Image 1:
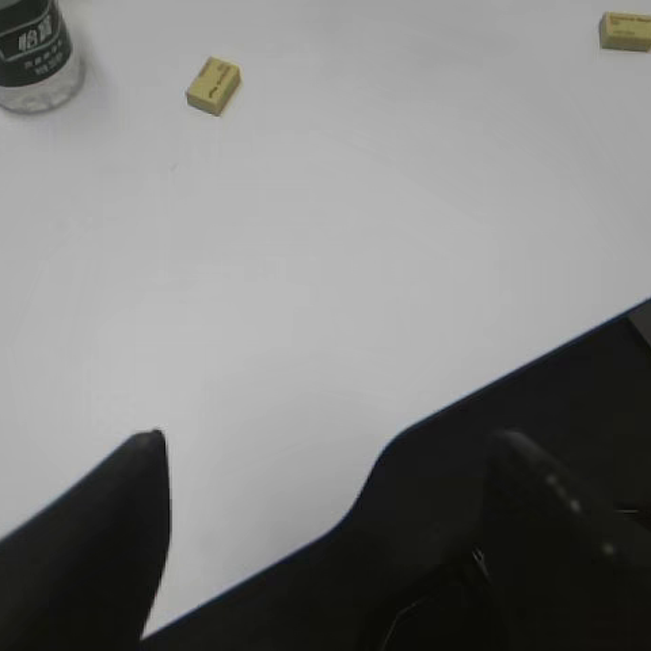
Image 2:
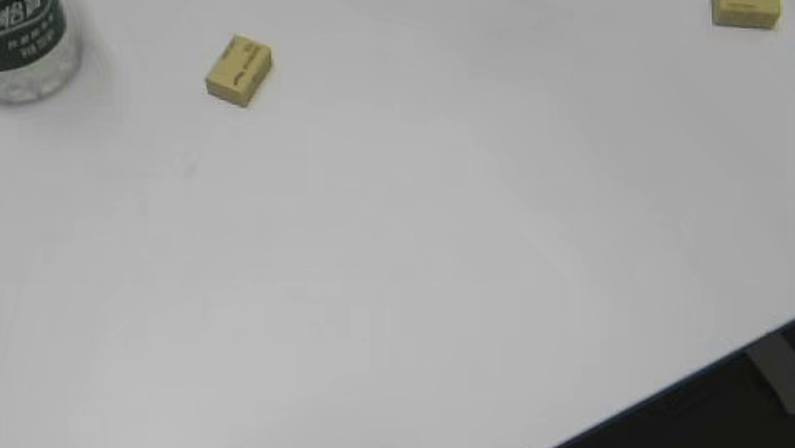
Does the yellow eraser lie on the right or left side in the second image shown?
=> left
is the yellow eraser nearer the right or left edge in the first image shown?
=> left
